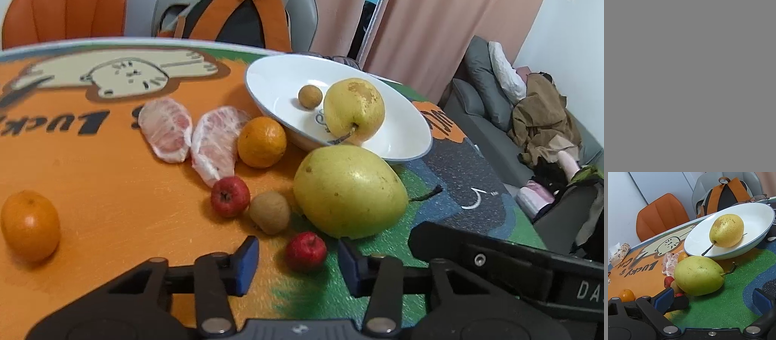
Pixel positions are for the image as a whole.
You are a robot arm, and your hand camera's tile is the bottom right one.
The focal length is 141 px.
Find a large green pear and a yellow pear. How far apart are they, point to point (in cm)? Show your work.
Large green pear: pixel (699, 275), depth ≈ 18.7 cm
Yellow pear: pixel (727, 230), depth ≈ 24.4 cm
Offset in the image plane ≈ 8.5 cm
Depth offset = 24.4 - 18.7 = 5.7 cm
Total distance = √(offset in the image plane² + depth offset²) = √(8.5² + 5.7²) = 10.2 cm
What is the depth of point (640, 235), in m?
1.086
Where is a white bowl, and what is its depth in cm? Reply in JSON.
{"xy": [761, 215], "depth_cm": 29.0}
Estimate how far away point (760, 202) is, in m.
0.396
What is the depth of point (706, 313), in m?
0.189
